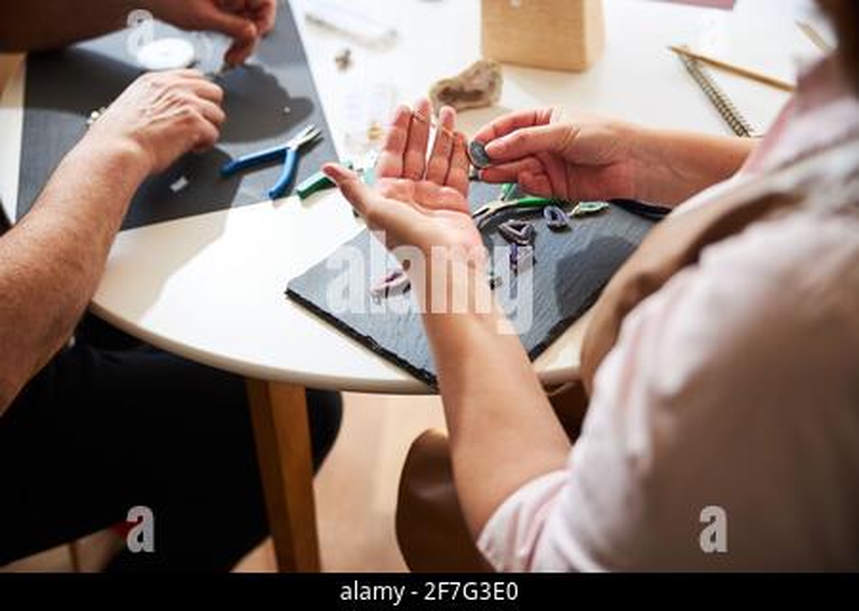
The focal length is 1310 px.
Judging from the image, how far is the pliers with blue handle seen at (x=275, y=155) from the spot at pixel (x=100, y=270)? (Unit: m) A rough figure will do. Tell me briefly. Around 0.2 meters, point to point.
Compute the depth of the pliers with blue handle in camera coordinates. (Unit: m) A rough figure will do. Tell me briefly. 1.3 meters, roughly.
Does the black work mat seen at (x=550, y=281) appear closer to the camera than the spot at pixel (x=600, y=432) in this picture? Answer yes or no. no
What's the distance from my viewpoint to the spiral notebook? (Unit: m) A rough figure will do. Answer in a sentence. It's 1.3 meters away.
The spiral notebook seen at (x=718, y=98) from the black work mat seen at (x=550, y=281), distance? (Unit: m) A rough figure will do. Tell me briefly. Looks like 0.3 meters.
Which one is more distant from the lens: the spot at pixel (x=312, y=58) or the spot at pixel (x=415, y=134)? Answer in a sentence. The spot at pixel (x=312, y=58) is farther.
Which lies at a shorter distance from the camera: the spot at pixel (x=100, y=270) or the craft tool seen at (x=735, y=69)? Answer in a sentence. That would be the spot at pixel (x=100, y=270).
Measure the straight-line distance from the spot at pixel (x=312, y=58) to the craft tool seen at (x=735, y=69). (Unit: m) A rough figure will do. Tell me briefly. Roughly 0.4 meters.
